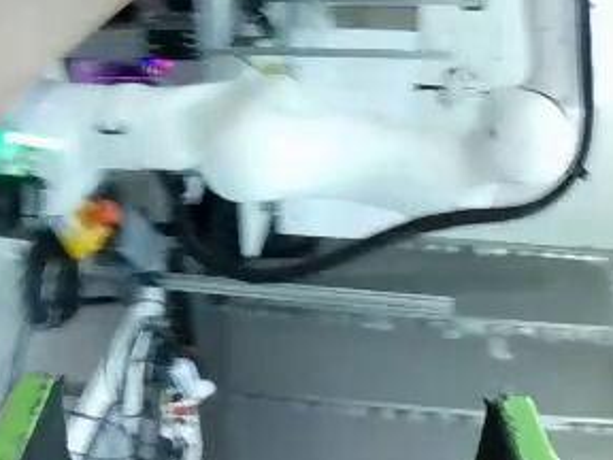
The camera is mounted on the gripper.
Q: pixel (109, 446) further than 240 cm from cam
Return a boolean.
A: false
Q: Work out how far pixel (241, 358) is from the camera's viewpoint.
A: 351 cm
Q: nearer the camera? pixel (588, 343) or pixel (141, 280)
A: pixel (141, 280)
